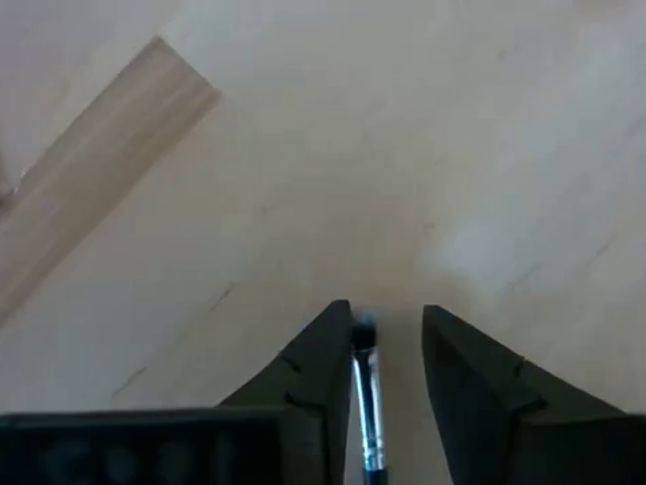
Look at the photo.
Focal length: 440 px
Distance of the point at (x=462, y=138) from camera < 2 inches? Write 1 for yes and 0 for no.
0
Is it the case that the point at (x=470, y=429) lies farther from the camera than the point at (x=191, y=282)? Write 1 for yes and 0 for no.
0
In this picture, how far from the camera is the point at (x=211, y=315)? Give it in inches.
Estimated at 4.6 inches.
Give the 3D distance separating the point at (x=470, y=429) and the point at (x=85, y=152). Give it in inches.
About 4.4 inches, straight-line.
